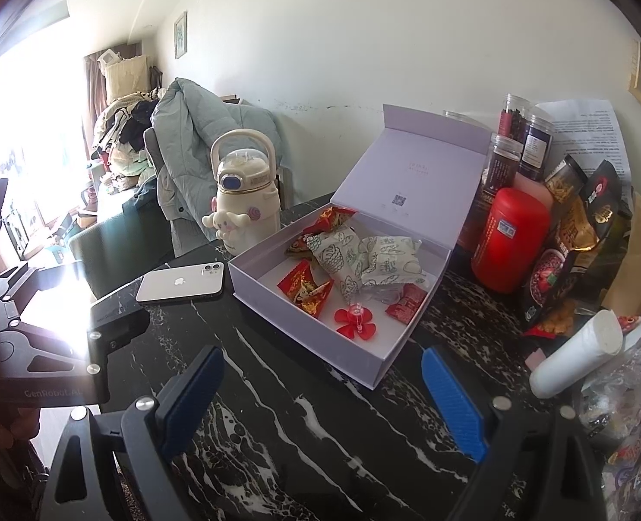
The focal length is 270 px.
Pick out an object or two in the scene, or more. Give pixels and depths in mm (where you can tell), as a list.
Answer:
- pale lilac box (308, 341): 289 mm
- white roll (576, 354)
- red canister (511, 242): 316 mm
- white phone (181, 283): 366 mm

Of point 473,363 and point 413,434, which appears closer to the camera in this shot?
point 413,434

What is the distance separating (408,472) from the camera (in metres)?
0.179

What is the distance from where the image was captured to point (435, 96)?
50.5 centimetres

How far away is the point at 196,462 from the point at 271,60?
1.195 metres

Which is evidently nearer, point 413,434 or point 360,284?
point 413,434

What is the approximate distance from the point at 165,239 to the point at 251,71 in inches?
33.66

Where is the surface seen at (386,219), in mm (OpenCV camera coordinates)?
(106, -67, 412)

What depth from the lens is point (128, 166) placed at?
63.84 inches

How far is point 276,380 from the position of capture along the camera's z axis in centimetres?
26.2

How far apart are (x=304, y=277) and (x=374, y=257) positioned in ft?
0.311

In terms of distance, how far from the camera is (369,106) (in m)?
0.654

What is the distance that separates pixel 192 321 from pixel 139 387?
0.388 ft

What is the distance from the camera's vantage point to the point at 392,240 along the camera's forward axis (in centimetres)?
34.8

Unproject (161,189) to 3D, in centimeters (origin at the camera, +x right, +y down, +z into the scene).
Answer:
(-55.1, -25.2, 78.2)

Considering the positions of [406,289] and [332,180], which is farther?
[332,180]

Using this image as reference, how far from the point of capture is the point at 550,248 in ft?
0.975

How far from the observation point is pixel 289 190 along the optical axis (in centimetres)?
111.3
